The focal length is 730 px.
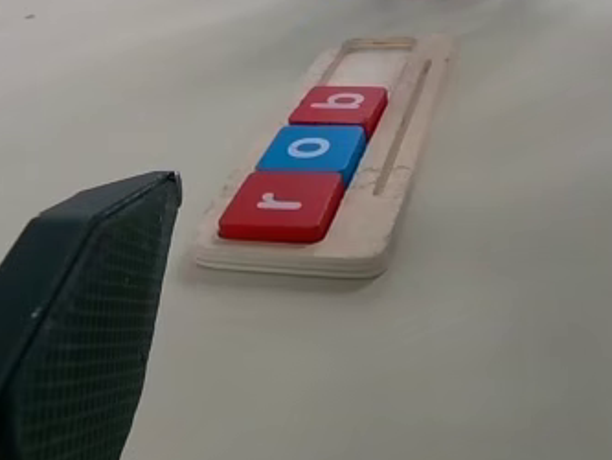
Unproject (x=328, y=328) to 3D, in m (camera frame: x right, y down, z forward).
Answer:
(0.006, 0.023, 0.178)

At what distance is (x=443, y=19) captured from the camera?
1.112 feet

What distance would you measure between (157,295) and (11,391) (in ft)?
0.116

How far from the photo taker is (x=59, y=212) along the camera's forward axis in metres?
0.078

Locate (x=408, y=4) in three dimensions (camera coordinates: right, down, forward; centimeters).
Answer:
(5.4, -11.7, 36.4)

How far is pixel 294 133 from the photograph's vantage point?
240 mm

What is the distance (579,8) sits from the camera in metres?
0.325

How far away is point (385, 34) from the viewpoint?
335 millimetres

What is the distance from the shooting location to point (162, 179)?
9.5 cm

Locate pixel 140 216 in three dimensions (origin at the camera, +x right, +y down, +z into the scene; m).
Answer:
(-0.019, -0.002, 0.086)

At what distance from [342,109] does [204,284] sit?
0.085m

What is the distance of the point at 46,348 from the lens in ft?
0.213

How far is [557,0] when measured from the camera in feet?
1.103

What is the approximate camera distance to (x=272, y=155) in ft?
0.751

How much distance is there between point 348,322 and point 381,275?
1.9 centimetres
